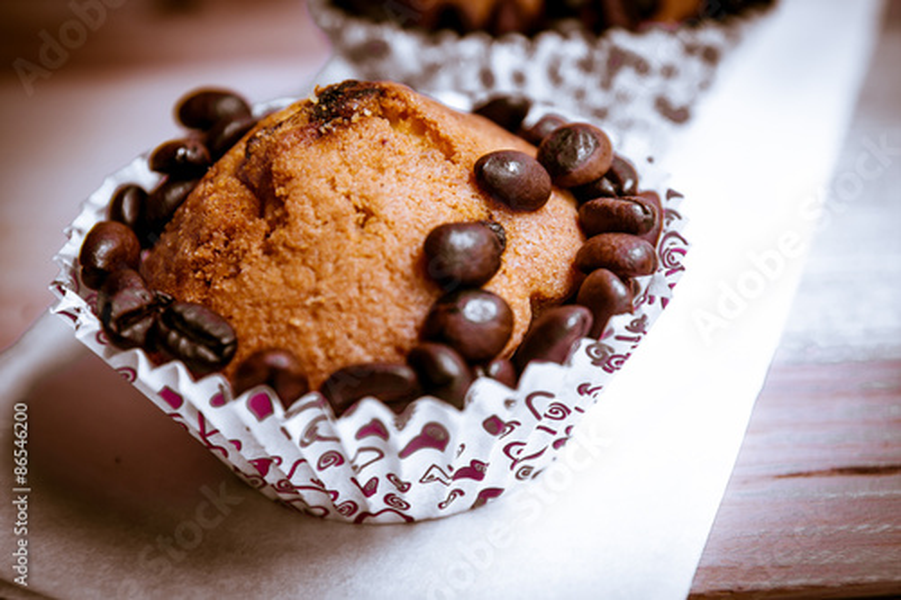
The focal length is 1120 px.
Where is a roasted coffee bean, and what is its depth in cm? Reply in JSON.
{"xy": [372, 386], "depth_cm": 11.8}
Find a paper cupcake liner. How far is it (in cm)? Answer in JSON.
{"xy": [370, 433], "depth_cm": 12.0}
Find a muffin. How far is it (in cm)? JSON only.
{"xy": [373, 292], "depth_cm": 12.7}
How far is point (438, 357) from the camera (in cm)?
11.8
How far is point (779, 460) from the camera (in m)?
0.143
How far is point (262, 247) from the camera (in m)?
0.133
